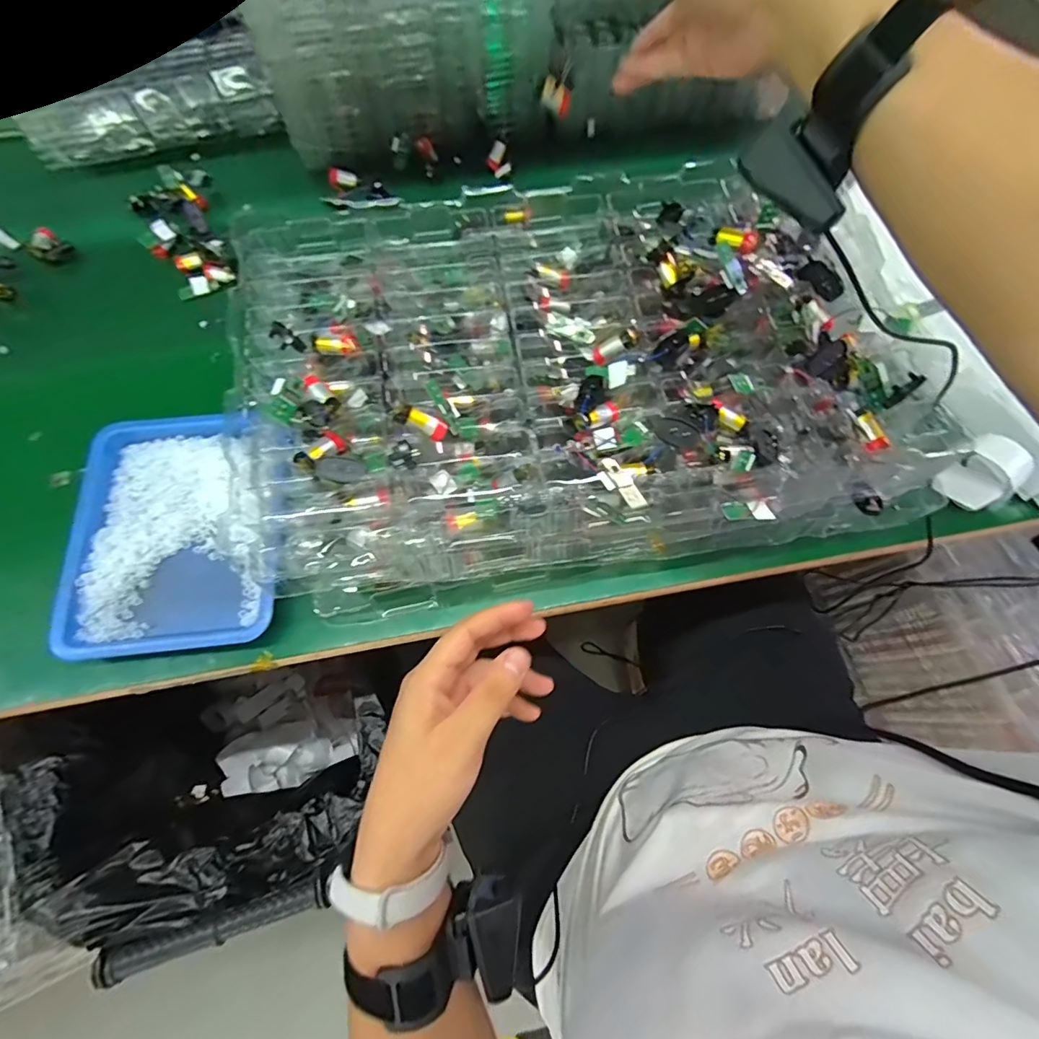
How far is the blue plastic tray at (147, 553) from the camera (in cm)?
44.9
